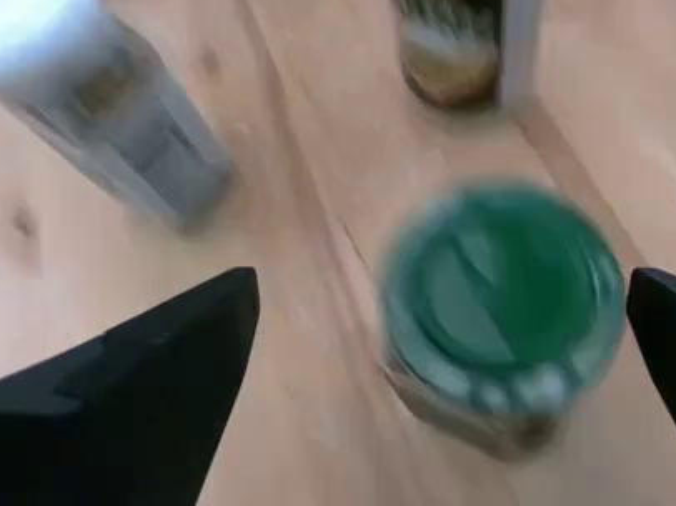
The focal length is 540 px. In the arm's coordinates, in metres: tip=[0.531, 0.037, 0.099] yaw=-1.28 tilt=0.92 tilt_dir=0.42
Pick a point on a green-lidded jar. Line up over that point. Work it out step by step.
Green-lidded jar: pixel (500, 298)
Going straight down, the gripper lands at: (448, 295)
Offset right in the picture ≈ 0.010 m
Offset up in the picture ≈ -0.005 m
Picture right, in the arm's axes = (cos(yaw), sin(yaw)) = (cos(-1.28), sin(-1.28)) = (0.287, -0.958)
Picture up, in the arm's axes = (-sin(yaw), cos(yaw)) = (0.958, 0.287)
Move = offset right · picture right + offset up · picture up = 0.010 · (0.287, -0.958) + (-0.005) · (0.958, 0.287) = (-0.002, -0.011) m
Goal = tip + move = (0.531, 0.037) + (-0.002, -0.011) = (0.529, 0.026) m
Distance to move = √((-0.002)² + (-0.011)²) = 0.011 m
Lined up before moving (within 0.02 m)? 0.011 < 0.02, so yes
